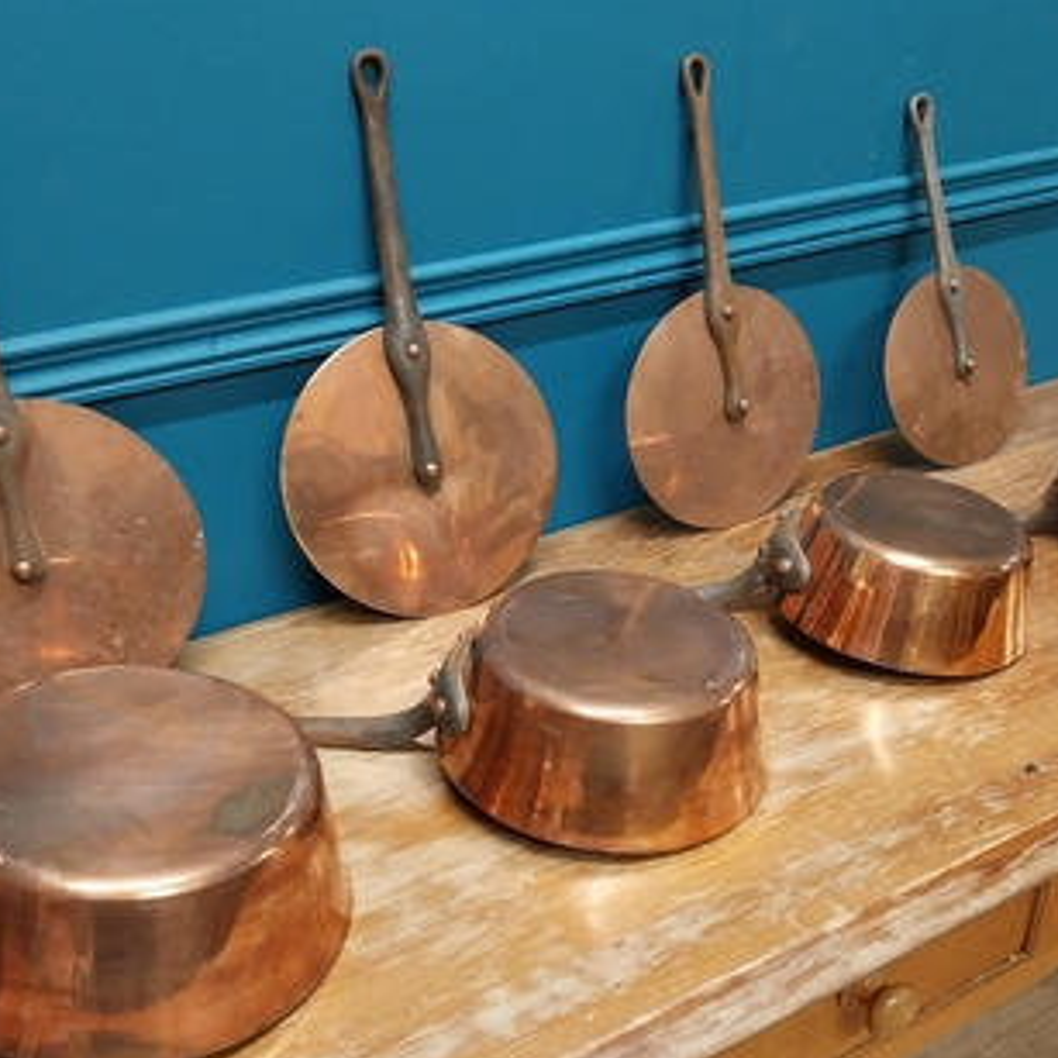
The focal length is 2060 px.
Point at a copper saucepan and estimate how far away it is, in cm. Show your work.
Location: (591, 715)
Endpoints: (301, 718), (759, 725)
Size in pixels = √((759 − 301)² + (725 − 718)²) = 458 px
Real size ≈ 27.3 cm
Distance = focal length × real size / size in pixels = 2060 × 27.3 / 458 = 122.8 cm
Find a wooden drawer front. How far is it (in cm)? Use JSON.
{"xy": [828, 1032], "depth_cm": 125.7}
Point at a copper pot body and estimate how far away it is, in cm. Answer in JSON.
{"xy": [118, 873], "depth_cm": 105.6}
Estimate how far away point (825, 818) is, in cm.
127.3
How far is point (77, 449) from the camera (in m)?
1.300
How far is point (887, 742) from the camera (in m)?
1.341
